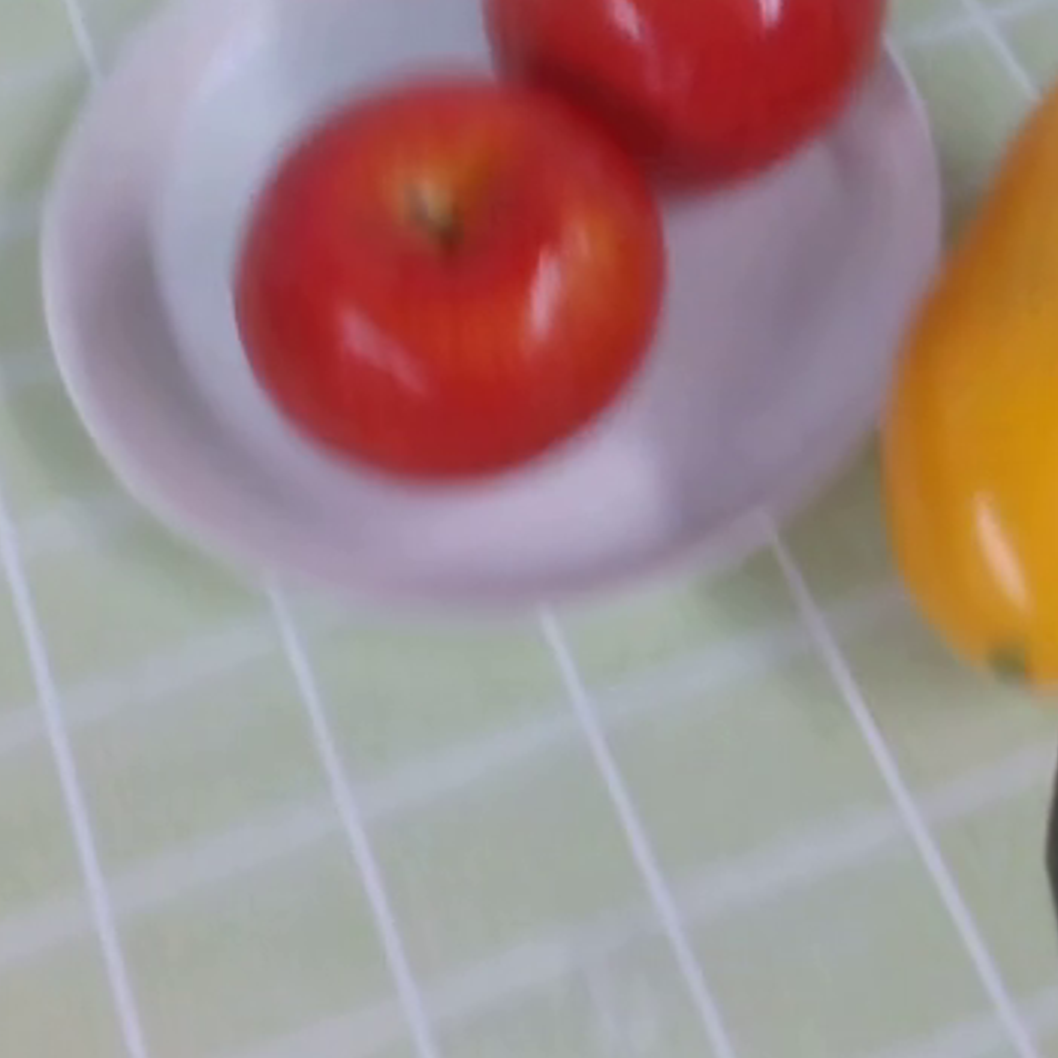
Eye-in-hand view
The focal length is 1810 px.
If the robot picked up the white plate seen at 803,266, which horizontal direction would it need to carry it to reach the apple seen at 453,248?
Answer:
left
Hey, can you tell me if the apple is wider than 20 cm?
Answer:
no
